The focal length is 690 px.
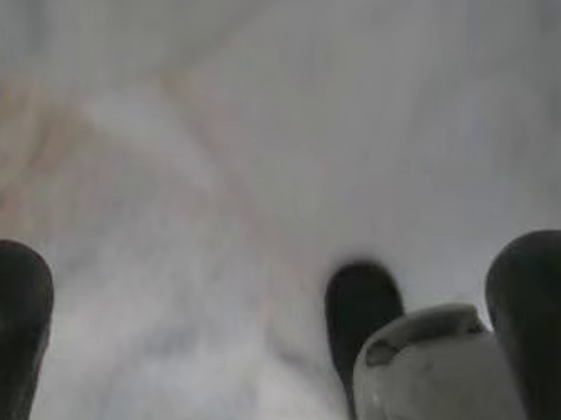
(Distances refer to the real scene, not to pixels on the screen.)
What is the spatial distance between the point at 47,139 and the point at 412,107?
30.8cm

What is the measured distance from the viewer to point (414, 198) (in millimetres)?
585

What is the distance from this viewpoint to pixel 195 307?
23.20 inches

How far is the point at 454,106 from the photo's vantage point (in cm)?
57.7

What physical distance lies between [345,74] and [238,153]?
0.359 feet

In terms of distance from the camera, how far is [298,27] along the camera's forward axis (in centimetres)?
56.9

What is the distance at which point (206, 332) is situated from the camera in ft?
1.941

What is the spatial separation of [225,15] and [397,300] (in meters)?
0.279

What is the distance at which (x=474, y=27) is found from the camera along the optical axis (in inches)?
22.49

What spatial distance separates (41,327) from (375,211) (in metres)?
0.508

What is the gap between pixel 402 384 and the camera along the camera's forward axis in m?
0.244

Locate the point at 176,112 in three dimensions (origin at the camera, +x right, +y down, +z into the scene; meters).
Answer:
(-0.088, -0.082, 0.574)

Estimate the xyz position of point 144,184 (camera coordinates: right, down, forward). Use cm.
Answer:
(-11.6, -2.1, 57.9)

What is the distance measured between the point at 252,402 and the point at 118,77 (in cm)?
30.4

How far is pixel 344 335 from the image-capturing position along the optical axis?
0.584 metres

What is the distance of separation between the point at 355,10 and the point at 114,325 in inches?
13.22

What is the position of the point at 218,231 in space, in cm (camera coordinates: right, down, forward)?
(-5.3, 1.9, 58.4)

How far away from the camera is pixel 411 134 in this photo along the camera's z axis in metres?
0.580
